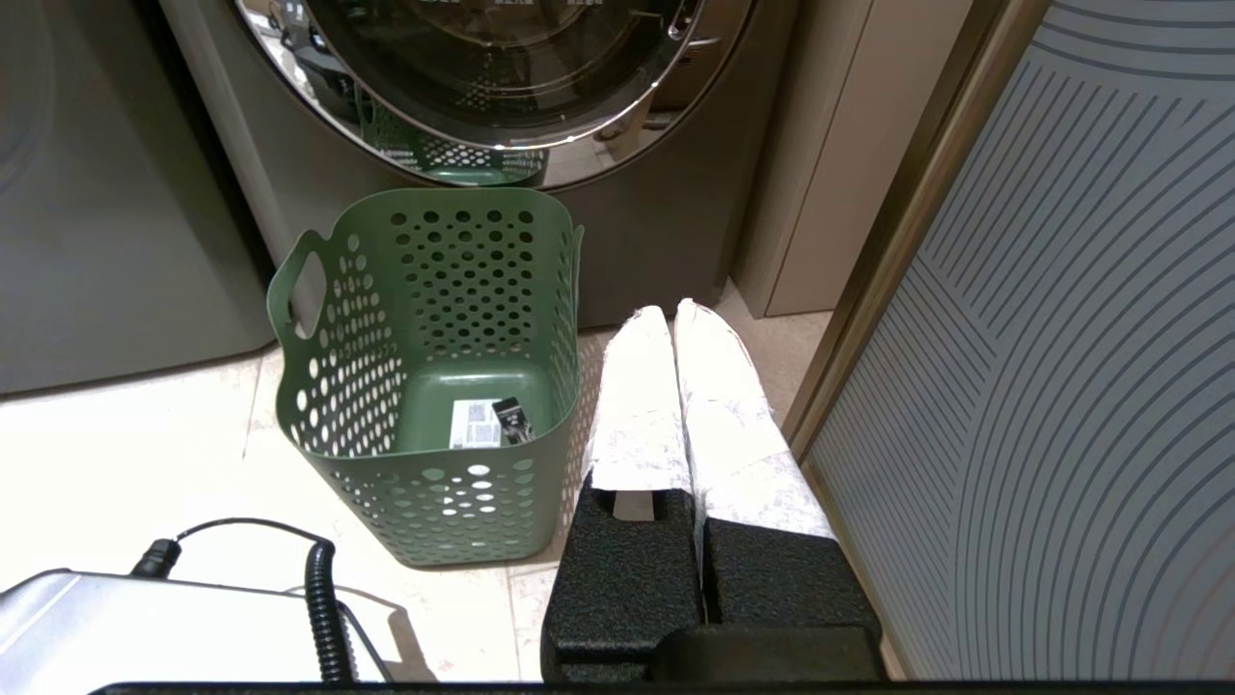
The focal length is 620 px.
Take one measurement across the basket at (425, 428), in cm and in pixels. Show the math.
Actual size ≈ 44.6 cm
Opposite edges: (425, 189), (425, 566)
Size in pixels = 566 − 189 = 377 px
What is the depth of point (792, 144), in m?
0.862
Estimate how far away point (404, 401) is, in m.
0.890
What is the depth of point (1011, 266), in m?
0.437
